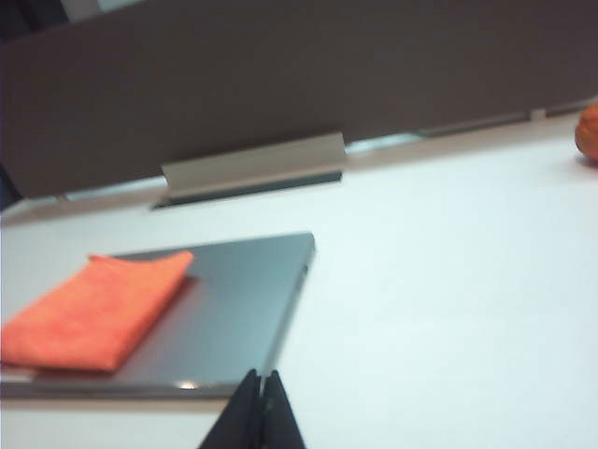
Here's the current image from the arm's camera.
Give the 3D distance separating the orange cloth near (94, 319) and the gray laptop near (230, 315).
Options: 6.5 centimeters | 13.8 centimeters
13.8 centimeters
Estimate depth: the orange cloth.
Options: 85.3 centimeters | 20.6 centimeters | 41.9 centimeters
41.9 centimeters
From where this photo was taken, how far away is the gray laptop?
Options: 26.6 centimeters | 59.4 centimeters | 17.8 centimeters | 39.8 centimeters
39.8 centimeters
